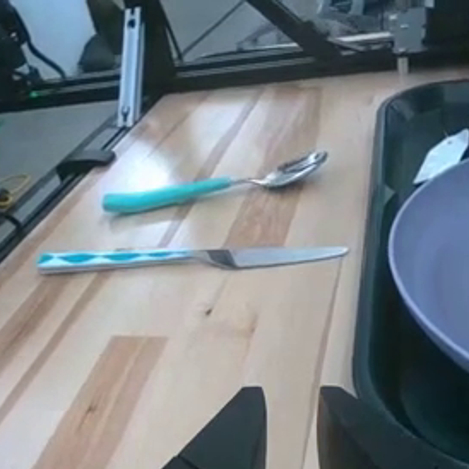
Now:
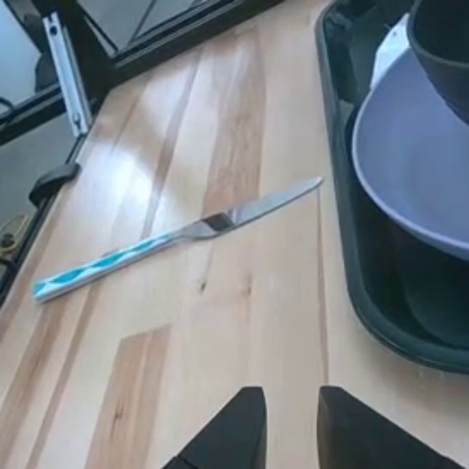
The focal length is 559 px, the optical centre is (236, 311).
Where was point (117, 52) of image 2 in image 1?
[181, 62]
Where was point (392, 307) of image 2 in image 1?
[387, 391]
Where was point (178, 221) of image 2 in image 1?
[200, 243]
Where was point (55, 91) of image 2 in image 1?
[111, 77]
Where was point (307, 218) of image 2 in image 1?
[324, 281]
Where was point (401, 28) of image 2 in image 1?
[459, 140]
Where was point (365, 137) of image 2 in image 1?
[404, 227]
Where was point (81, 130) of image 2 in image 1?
[126, 123]
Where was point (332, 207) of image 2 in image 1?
[353, 280]
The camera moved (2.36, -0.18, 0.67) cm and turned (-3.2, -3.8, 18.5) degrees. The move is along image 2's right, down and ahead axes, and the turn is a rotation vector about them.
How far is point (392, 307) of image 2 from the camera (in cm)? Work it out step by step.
Match in image 1: (387, 391)
Lens distortion: small
Corrected for the turn = (387, 391) rotated by (3.2, 3.8, -18.5) degrees = (439, 302)
Parallax in x = 439 - 392 = 47 px
Pixels from centre = 439 - 236 = 203 px
Depth = (focal length * move right - pixels from centre * move ahead) / parallax = (559 * 2.36 - 203 * 0.67) / 47 = (1319.24 - 136.01) / 47 = 1183.23 / 47 = 25.2 cm
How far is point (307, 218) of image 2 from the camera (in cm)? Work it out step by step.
Match in image 1: (324, 281)
Lens distortion: small
Corrected for the turn = (324, 281) rotated by (3.2, 3.8, -18.5) degrees = (343, 217)
Parallax in x = 343 - 307 = 36 px
Pixels from centre = 343 - 236 = 107 px
Depth = (focal length * move right - pixels from centre * move ahead) / parallax = (559 * 2.36 - 107 * 0.67) / 36 = (1319.24 - 71.69) / 36 = 1247.55 / 36 = 34.7 cm
